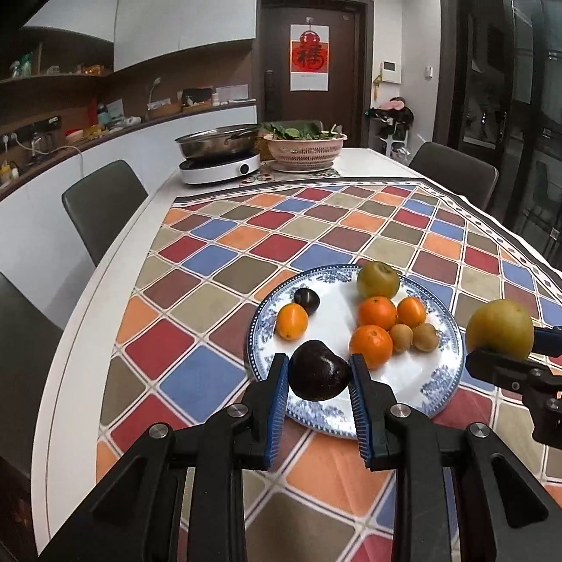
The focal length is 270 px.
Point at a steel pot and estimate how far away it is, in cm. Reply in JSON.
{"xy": [224, 141], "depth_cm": 57.8}
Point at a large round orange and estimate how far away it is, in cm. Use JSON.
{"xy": [372, 342], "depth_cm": 22.2}
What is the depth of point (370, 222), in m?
0.470
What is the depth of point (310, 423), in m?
0.187
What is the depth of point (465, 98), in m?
1.308
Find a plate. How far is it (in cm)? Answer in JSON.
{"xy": [423, 381], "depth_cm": 22.0}
